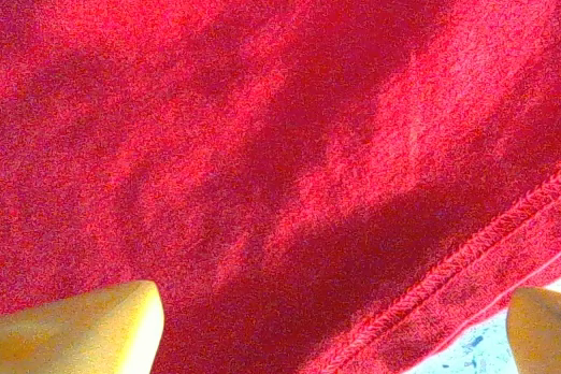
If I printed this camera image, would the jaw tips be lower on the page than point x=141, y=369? No.
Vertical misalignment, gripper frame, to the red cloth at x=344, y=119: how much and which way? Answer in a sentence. The gripper-frame vertical offset from the gripper line to the red cloth at x=344, y=119 comes out to 2.7 centimetres up.
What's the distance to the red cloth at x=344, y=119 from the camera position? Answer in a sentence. The red cloth at x=344, y=119 appears at a camera distance of 12.0 centimetres.
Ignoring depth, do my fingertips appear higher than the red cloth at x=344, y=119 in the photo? No.
